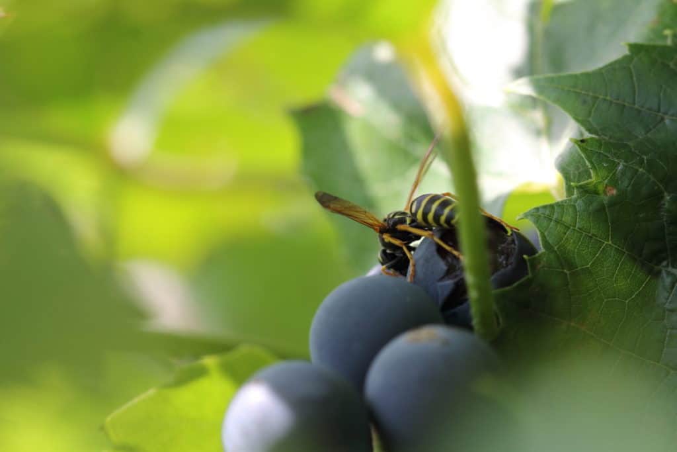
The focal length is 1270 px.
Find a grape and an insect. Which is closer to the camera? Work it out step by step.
Grape: pixel (365, 321), depth ≈ 12.6 cm
Insect: pixel (405, 222), depth ≈ 14.7 cm
Depths: 12.6 < 14.7
Closer: grape
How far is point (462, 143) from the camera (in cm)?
10.9
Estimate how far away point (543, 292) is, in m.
0.132
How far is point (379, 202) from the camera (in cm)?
19.6
